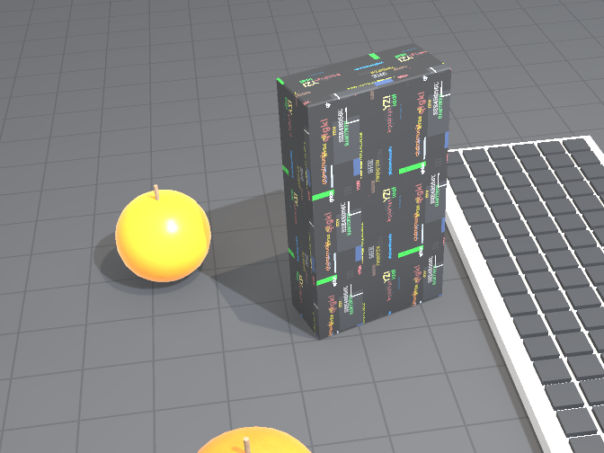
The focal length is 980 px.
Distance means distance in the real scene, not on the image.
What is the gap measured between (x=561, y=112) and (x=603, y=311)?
0.27 m

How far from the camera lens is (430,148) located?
0.55 metres

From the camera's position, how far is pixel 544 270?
60.3cm

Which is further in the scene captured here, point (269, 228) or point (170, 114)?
point (170, 114)

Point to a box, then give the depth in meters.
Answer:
(365, 185), 0.538 meters

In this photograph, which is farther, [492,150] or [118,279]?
[492,150]

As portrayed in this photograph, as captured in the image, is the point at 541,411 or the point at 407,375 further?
the point at 407,375

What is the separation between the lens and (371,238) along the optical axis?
560mm

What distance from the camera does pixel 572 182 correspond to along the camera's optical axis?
0.68 meters

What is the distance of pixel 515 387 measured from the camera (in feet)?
1.78

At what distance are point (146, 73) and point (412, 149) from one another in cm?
42.3

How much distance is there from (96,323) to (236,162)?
0.20 metres

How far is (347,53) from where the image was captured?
911 mm

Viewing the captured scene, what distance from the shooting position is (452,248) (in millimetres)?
653

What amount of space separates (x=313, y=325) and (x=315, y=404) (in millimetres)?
60

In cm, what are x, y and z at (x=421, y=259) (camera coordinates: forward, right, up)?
(58.7, 7.1, -2.0)

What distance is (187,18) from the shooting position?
1.00 m

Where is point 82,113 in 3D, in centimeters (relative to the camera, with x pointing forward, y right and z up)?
(83.8, -18.8, 9.6)
